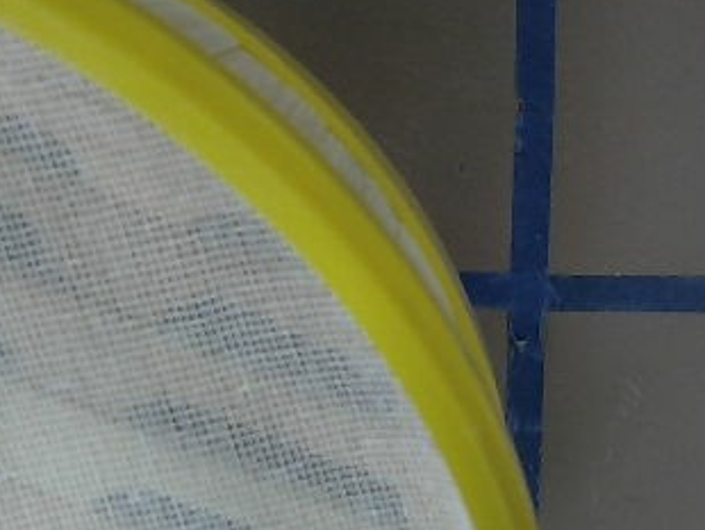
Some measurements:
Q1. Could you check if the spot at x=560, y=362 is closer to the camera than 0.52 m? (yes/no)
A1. yes

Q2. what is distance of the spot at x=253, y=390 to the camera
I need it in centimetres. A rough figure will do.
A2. Depth: 16 cm.

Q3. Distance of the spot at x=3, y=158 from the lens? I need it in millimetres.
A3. Looks like 154 mm.

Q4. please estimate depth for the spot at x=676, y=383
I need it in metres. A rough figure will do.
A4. About 0.28 m.

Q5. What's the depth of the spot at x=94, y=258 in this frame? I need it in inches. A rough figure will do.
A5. The depth is 6 in.

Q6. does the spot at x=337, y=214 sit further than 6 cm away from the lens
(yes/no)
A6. yes

